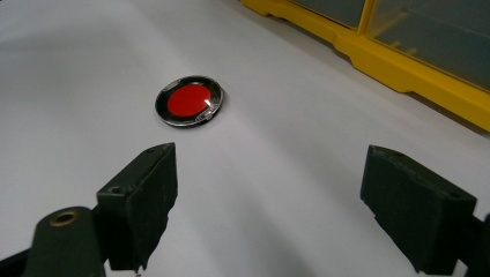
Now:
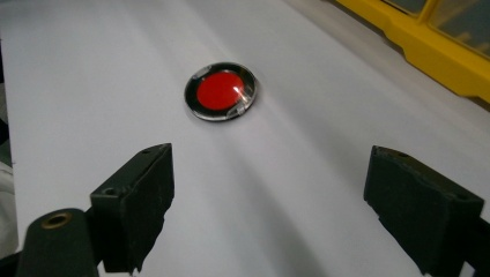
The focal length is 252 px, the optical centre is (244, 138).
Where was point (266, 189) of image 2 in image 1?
[233, 184]
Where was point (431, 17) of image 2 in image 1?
[367, 30]
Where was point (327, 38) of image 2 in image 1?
[285, 52]
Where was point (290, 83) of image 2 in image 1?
[254, 91]
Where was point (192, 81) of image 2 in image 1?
[162, 93]
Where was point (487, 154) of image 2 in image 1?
[425, 138]
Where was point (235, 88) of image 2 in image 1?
[203, 97]
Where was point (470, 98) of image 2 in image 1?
[407, 93]
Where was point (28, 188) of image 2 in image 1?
out of view
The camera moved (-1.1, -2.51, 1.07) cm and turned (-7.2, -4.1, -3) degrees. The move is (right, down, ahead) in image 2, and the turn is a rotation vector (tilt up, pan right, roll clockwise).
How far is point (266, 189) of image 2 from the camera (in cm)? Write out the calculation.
Match in image 1: (233, 184)
Lens distortion: small
Without the rotation = (233, 184) rotated by (7.2, 4.1, 3) degrees = (250, 152)
Parallax in y = 152 - 189 = -37 px
Pixels from centre = 152 - 138 = 14 px
Depth = (focal length * move down - pixels from centre * move ahead) / parallax = (252 * (-2.51) - 14 * 1.07) / (-37) = (-632.52 - 14.98) / (-37) = -647.5 / (-37) = 17.5 cm
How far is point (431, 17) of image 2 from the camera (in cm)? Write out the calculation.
Match in image 1: (367, 30)
Lens distortion: small
Without the rotation = (367, 30) rotated by (7.2, 4.1, 3) degrees = (406, -7)
Parallax in x = 406 - 431 = -25 px
Pixels from centre = 406 - 244 = 162 px
Depth = (focal length * move right - pixels from centre * move ahead) / parallax = (252 * (-1.1) - 162 * 1.07) / (-25) = (-277.2 - 173.34) / (-25) = -450.54 / (-25) = 18.0 cm
